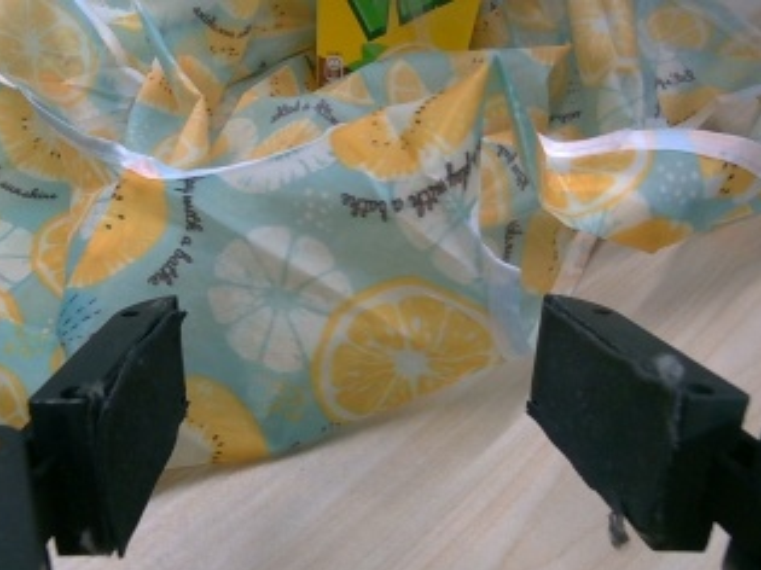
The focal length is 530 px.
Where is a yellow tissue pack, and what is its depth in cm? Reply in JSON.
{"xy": [363, 27], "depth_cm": 21.5}
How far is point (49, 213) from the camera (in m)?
0.20
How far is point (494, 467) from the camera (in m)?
0.15
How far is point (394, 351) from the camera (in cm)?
14.3
